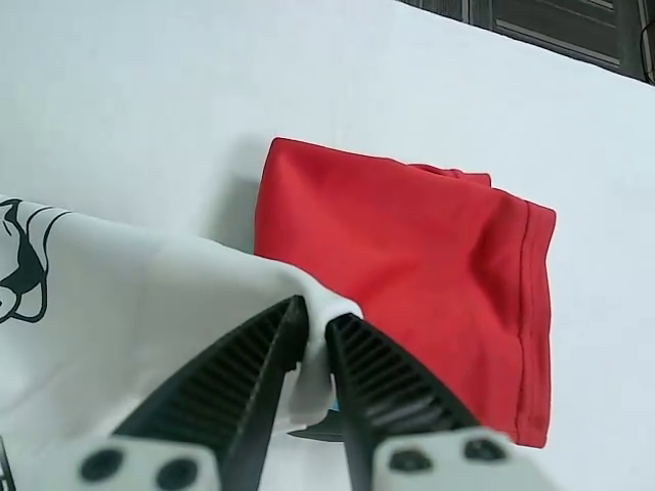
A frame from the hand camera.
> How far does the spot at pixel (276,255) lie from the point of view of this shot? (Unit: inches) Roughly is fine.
about 9 in
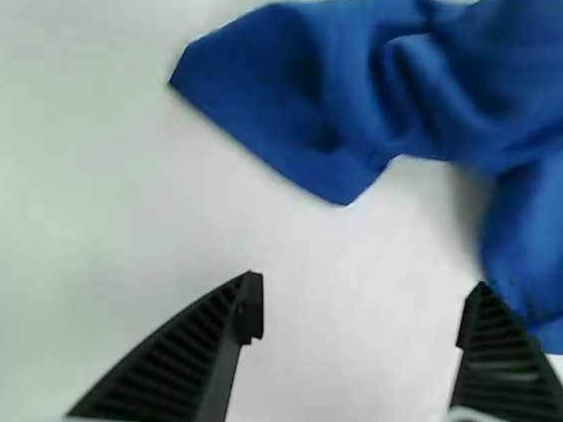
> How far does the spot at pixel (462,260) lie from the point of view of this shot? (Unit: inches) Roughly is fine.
about 9 in
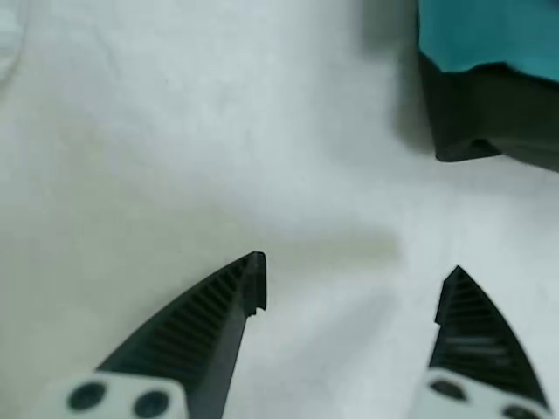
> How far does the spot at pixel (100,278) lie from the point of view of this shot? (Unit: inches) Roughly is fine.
about 5 in
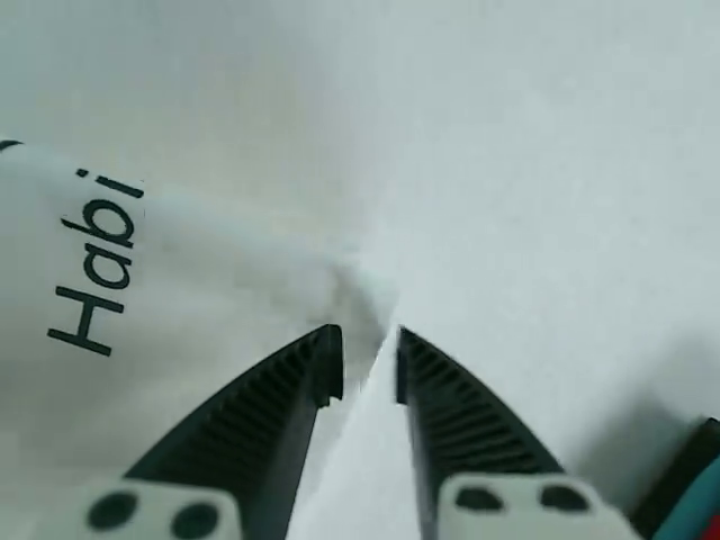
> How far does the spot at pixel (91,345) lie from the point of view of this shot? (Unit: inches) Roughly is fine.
about 7 in
